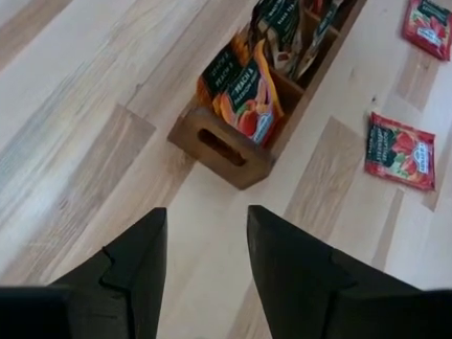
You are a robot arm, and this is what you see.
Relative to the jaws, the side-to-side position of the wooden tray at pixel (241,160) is 3.7cm right.
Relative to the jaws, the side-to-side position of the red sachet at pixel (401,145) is 21.0cm right.
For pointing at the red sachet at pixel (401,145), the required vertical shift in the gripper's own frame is down.
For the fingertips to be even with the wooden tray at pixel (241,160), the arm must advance 15.2cm.
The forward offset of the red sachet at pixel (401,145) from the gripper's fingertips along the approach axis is 22.5cm.
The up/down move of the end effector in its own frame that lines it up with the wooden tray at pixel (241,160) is 3.2cm down.
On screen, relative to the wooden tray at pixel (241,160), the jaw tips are lower.
